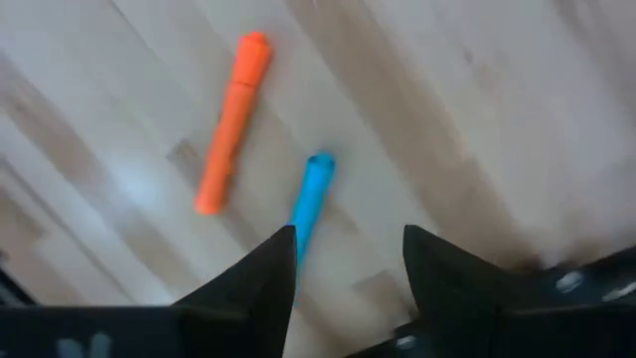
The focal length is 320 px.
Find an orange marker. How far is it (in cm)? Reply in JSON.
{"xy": [250, 61], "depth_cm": 18.6}
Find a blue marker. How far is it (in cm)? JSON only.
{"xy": [321, 163], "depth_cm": 20.0}
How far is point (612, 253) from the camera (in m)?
0.197
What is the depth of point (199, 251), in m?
0.256
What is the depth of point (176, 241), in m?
0.257
